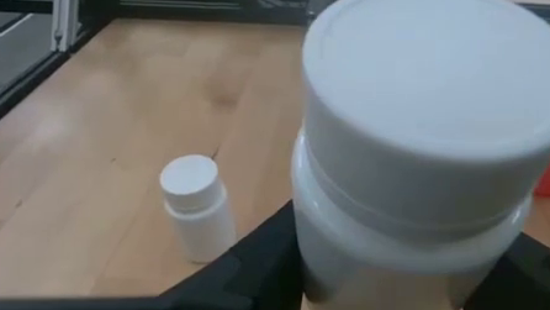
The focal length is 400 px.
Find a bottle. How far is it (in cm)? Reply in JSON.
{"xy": [195, 193], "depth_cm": 24.4}
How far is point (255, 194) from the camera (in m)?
0.34
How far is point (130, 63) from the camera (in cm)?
49.1
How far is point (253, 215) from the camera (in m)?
0.32
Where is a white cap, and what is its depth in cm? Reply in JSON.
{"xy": [444, 74], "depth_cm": 5.4}
